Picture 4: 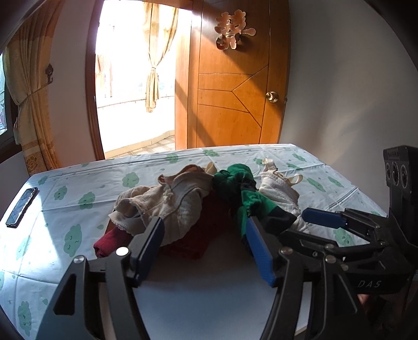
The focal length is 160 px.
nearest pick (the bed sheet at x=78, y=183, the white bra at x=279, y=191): the white bra
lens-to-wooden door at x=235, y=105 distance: 0.92 metres
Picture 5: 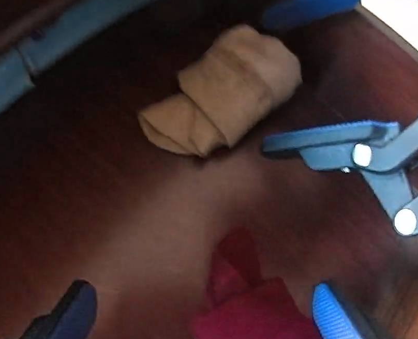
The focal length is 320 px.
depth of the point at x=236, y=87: 0.16 metres
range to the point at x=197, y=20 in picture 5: 0.21 metres
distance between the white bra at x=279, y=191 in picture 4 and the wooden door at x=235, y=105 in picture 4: 0.85 metres
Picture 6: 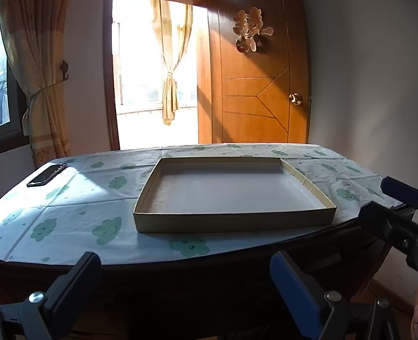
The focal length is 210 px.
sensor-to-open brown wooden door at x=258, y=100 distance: 1.17 metres
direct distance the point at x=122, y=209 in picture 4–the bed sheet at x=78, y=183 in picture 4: 0.29 metres
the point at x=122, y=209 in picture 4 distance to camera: 0.16 metres
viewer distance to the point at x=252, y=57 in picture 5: 0.16 metres
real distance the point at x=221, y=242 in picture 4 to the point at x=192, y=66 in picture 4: 1.24 metres
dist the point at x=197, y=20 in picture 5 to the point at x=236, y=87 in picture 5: 0.08 metres
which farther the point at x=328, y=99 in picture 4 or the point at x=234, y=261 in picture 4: the point at x=328, y=99 in picture 4
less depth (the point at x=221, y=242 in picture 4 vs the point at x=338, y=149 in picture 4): the point at x=221, y=242 in picture 4
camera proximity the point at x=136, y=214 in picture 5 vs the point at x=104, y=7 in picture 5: the point at x=136, y=214 in picture 5
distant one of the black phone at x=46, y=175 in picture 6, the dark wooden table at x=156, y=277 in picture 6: the black phone
